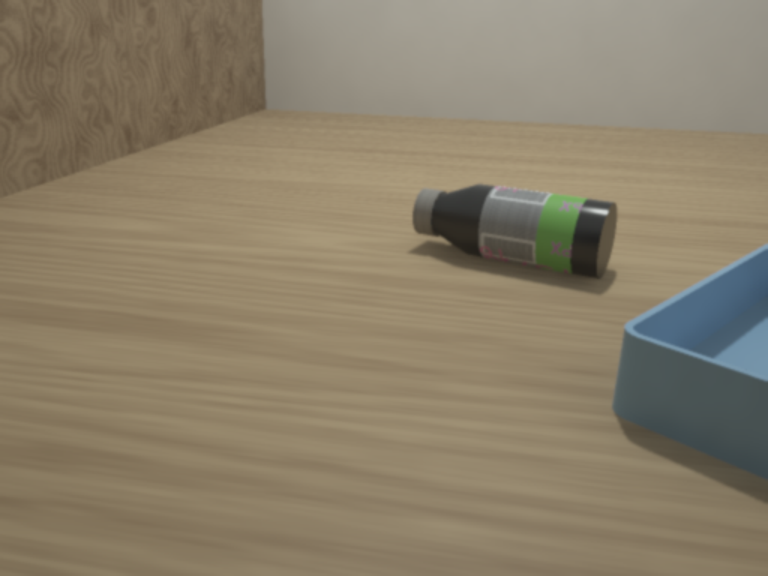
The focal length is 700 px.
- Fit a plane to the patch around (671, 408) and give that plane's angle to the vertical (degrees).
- 0 degrees
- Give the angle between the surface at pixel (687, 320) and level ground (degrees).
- 90 degrees
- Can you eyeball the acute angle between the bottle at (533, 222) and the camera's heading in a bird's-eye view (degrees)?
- 61 degrees
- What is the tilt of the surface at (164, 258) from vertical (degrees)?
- 90 degrees
